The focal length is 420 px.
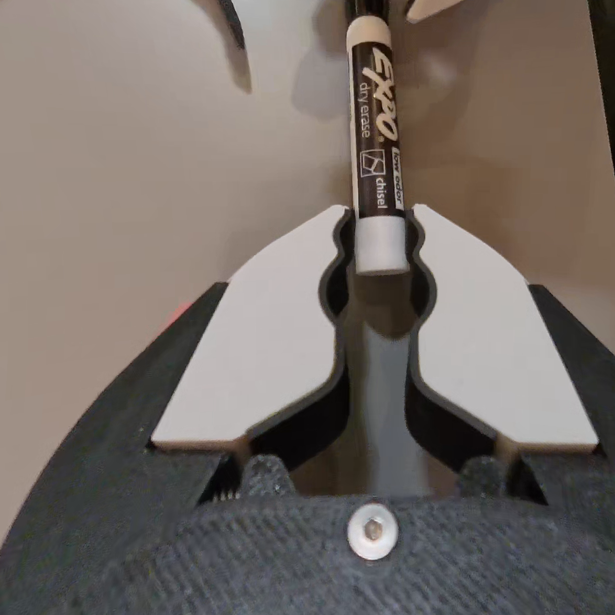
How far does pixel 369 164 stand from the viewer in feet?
0.438

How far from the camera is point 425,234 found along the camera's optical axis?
10.7 centimetres

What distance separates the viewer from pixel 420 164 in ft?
0.499

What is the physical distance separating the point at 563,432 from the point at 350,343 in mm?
91

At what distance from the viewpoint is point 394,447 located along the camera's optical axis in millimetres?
150

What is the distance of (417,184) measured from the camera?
152 millimetres

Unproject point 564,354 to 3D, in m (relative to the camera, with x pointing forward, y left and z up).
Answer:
(0.073, -0.048, -0.008)

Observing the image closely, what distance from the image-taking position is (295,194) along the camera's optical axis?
15.2 centimetres

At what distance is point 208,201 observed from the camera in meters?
0.152

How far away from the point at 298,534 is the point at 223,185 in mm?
123

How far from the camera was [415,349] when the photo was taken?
0.258ft

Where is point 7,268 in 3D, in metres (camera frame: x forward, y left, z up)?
(0.151, 0.092, 0.015)

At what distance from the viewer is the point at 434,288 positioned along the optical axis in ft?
0.297

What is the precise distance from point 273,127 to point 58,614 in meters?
0.139

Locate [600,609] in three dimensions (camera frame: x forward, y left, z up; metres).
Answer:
(0.045, -0.031, -0.031)

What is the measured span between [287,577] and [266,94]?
149 mm
